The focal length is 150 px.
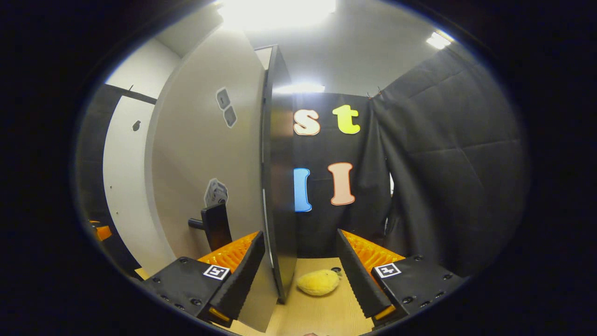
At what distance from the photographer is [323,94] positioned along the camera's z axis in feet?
3.561

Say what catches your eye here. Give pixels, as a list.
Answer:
- wooden floor (326, 308)

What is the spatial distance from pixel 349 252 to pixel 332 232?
3.008ft

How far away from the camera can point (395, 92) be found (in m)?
0.734

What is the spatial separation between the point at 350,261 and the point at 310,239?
0.902 m

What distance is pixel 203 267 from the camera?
0.059m

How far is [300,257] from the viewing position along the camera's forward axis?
0.865 meters

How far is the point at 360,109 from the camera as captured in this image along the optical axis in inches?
41.72

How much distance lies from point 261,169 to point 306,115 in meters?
0.839

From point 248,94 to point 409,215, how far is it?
965 millimetres

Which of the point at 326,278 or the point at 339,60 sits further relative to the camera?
the point at 339,60

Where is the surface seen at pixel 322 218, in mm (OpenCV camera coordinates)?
(152, 340, 907)

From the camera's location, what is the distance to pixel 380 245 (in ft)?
2.820

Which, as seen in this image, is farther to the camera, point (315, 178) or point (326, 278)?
point (315, 178)

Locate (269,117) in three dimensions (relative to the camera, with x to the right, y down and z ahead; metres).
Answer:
(-0.069, -0.139, 0.318)

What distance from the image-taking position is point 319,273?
543mm

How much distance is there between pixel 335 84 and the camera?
116.7cm

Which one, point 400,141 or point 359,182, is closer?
point 400,141
